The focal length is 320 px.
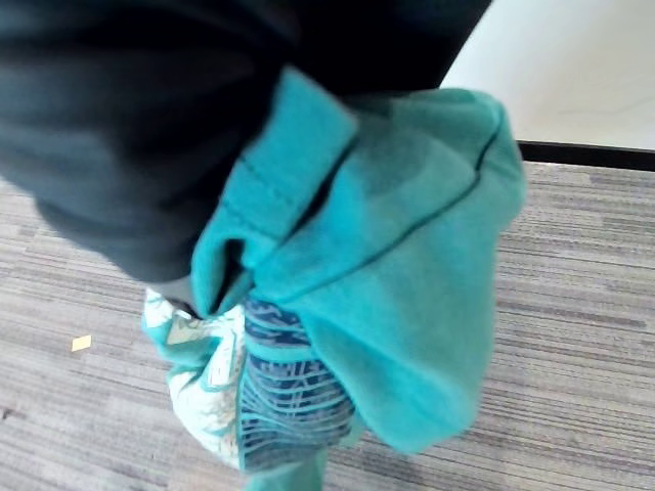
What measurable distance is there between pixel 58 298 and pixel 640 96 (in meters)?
1.028

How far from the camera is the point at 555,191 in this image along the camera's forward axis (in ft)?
1.718

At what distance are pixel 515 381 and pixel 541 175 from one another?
1.121 ft

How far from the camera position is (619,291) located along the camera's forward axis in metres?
0.451

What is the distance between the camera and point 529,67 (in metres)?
0.497

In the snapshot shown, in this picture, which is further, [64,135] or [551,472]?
[551,472]

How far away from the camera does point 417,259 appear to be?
63mm

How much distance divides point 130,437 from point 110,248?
1.771 feet

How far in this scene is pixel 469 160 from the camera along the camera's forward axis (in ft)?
0.214

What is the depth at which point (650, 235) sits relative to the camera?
1.548 ft

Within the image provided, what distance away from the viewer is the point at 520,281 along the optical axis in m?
0.482

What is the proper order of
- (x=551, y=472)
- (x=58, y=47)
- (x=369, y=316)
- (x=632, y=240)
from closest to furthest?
(x=58, y=47), (x=369, y=316), (x=551, y=472), (x=632, y=240)

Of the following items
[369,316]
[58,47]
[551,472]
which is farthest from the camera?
[551,472]

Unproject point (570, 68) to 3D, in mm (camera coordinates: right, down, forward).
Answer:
(378, -297, 483)

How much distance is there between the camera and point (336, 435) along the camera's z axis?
0.094m

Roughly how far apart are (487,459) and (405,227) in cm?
46.5

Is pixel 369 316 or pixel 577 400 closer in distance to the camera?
pixel 369 316

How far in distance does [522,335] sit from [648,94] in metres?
0.410

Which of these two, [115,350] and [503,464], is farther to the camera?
[115,350]

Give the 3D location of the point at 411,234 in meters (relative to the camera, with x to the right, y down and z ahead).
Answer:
(0.018, -0.006, 0.062)

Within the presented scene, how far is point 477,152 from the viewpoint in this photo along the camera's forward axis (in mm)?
66

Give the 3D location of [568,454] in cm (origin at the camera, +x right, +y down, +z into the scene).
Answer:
(30.1, 23.2, 38.7)

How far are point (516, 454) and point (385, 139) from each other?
1.588 ft
